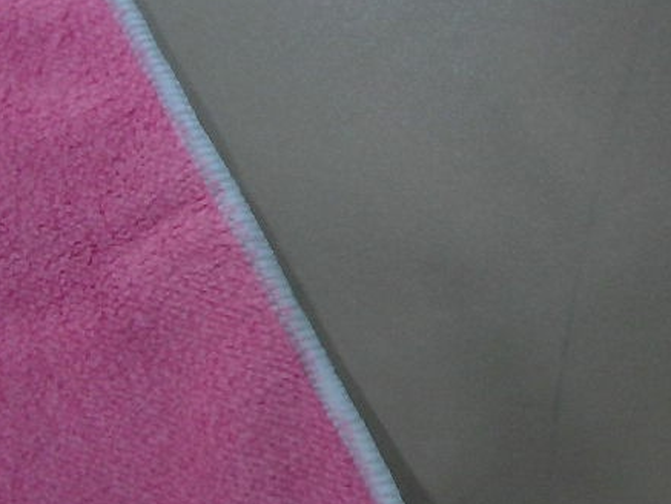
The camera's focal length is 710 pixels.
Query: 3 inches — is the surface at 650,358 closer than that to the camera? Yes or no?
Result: No.
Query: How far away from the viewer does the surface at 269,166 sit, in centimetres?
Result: 18.3 centimetres.
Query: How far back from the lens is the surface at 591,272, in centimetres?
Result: 16.2 centimetres.
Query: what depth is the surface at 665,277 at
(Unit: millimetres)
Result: 159 millimetres.
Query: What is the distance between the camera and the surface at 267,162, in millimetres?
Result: 183 millimetres.
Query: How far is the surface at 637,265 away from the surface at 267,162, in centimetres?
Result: 9.4 centimetres.
